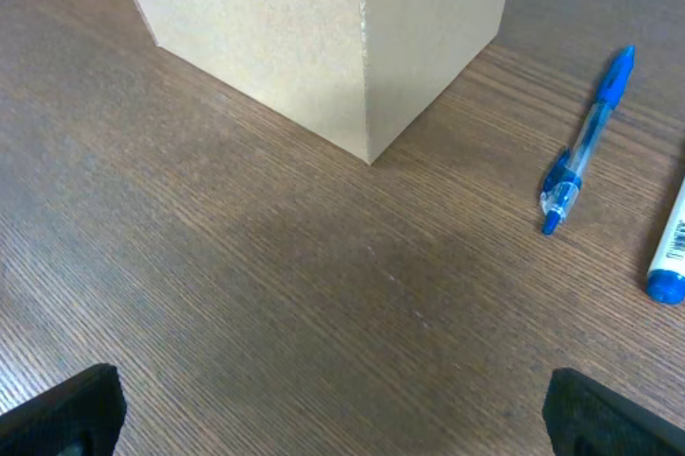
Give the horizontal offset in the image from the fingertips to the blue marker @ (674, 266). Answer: Right 0.137m.
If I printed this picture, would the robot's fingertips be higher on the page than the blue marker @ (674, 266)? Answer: No.
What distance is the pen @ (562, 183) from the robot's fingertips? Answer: Approx. 0.171m.
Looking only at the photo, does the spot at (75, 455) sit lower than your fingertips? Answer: Yes.
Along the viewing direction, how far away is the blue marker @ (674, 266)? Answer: Approx. 0.178m.
